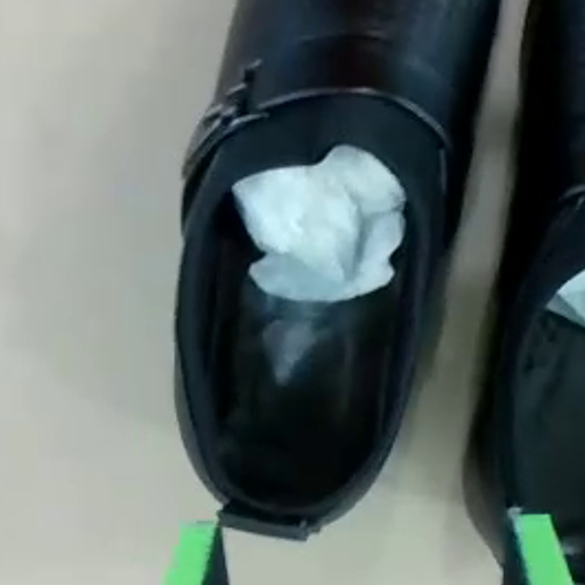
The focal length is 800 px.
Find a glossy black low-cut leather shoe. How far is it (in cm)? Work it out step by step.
Pixel: (367, 5)
Edge pixels: (200, 125), (464, 176)
Size in pixels = √((464 − 200)² + (176 − 125)²) = 269 px
Actual size ≈ 7.5 cm
Distance from the camera = focal length × actual size / size in pixels = 800 × 7.5 / 269 = 22.3 cm
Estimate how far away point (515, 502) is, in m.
0.219
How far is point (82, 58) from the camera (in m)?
0.283
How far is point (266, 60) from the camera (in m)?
0.211
